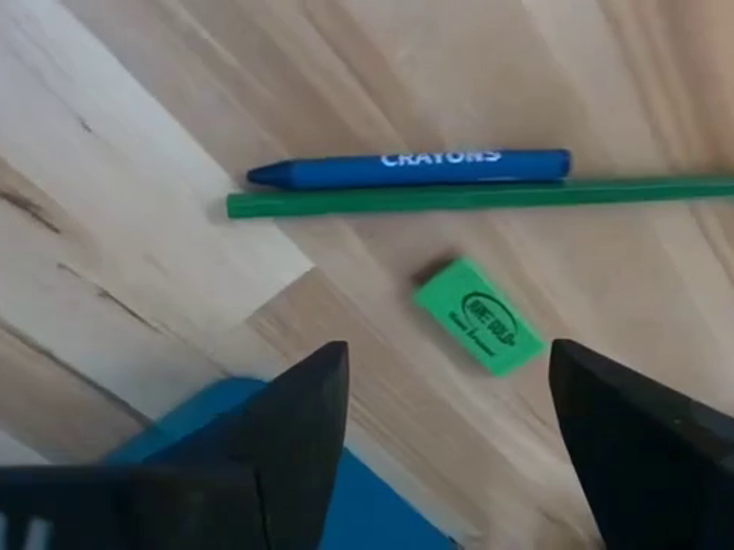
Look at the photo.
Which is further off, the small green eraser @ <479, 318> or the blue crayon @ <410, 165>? The farther one is the small green eraser.
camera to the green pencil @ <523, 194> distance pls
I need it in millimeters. The camera is 138 mm from the green pencil @ <523, 194>.
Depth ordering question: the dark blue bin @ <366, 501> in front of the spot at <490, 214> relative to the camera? Nope.
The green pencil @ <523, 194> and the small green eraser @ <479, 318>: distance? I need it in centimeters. I get 4.2 cm.
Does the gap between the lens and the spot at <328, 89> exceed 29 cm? Nope.
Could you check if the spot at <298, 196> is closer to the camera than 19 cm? Yep.
